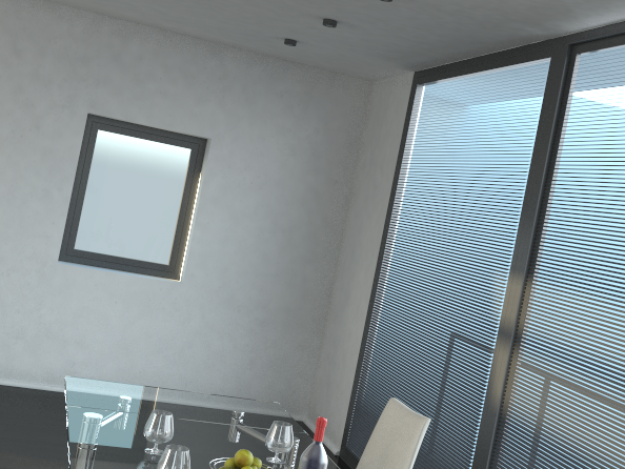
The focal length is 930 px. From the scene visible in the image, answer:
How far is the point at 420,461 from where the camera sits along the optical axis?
17.0 ft

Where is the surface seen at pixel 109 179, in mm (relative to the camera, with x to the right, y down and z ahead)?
(-1503, -413, 7013)

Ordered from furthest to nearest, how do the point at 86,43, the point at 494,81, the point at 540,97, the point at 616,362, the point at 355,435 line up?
the point at 86,43
the point at 355,435
the point at 494,81
the point at 540,97
the point at 616,362

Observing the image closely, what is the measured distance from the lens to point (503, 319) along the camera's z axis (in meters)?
4.58

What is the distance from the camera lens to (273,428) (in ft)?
10.7

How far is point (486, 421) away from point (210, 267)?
3.03 metres

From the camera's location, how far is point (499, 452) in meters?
4.39

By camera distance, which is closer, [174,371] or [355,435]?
[355,435]

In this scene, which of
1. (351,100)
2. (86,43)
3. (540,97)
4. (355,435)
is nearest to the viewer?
(540,97)

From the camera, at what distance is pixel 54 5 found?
6.61 meters

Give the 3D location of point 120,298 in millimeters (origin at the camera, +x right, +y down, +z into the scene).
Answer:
(-1394, 461, 6888)

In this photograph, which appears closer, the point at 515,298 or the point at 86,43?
the point at 515,298

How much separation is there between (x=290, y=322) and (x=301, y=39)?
2.28m

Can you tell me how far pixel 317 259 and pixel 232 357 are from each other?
986 millimetres

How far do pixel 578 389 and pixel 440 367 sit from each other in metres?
1.31

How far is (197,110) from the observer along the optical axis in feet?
22.7

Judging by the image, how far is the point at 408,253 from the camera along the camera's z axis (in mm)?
5947

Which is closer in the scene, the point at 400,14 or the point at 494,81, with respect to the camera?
the point at 400,14

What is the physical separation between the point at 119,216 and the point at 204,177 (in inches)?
27.8

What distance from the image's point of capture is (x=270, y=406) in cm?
415

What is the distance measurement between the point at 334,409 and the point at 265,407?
2702mm

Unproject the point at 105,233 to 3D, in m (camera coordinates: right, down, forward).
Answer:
(-1.53, -0.01, 7.03)

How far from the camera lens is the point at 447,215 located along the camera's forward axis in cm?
548
